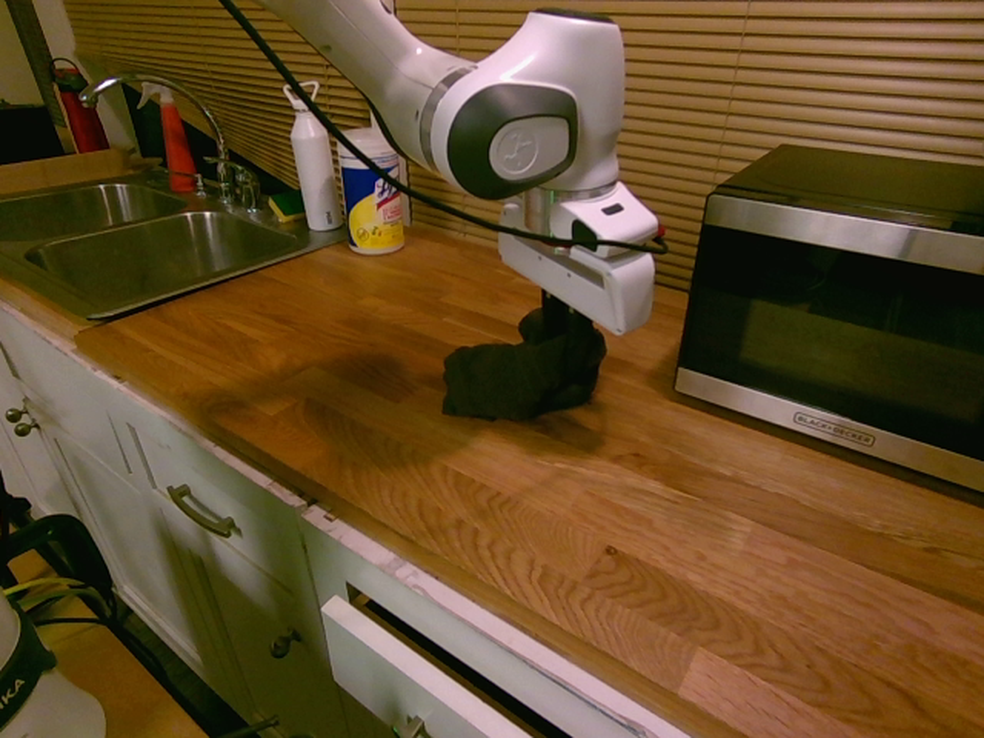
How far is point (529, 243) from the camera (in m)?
0.623
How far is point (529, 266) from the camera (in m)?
0.634
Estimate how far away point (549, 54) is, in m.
0.450
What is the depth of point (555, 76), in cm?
45.5
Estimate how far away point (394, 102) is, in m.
0.508
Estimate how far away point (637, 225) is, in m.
0.512
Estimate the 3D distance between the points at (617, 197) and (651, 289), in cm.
8.6
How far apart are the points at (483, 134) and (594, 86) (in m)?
0.105
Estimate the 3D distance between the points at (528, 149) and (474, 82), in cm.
6.1
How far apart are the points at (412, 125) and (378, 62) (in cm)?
6.0
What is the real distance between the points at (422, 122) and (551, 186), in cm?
12.4
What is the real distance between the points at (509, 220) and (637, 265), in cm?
16.9
